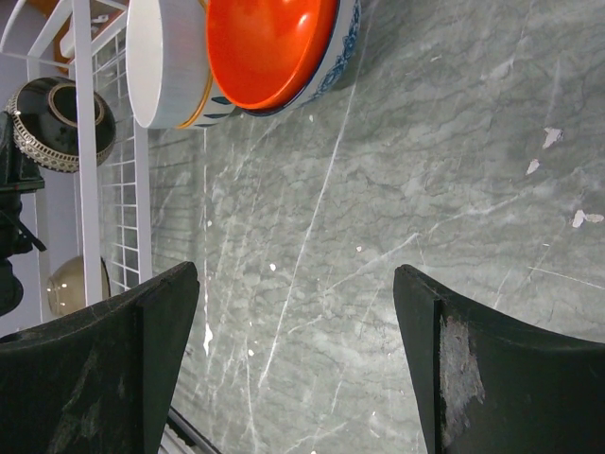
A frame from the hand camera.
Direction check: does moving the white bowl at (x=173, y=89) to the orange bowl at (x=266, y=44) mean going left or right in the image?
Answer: right
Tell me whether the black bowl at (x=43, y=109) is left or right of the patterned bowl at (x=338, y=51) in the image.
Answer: left
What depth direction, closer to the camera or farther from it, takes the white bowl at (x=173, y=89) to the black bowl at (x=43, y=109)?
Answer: farther
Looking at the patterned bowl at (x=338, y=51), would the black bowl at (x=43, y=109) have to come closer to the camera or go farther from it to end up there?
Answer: closer
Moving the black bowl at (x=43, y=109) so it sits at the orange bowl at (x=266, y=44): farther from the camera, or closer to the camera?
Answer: closer
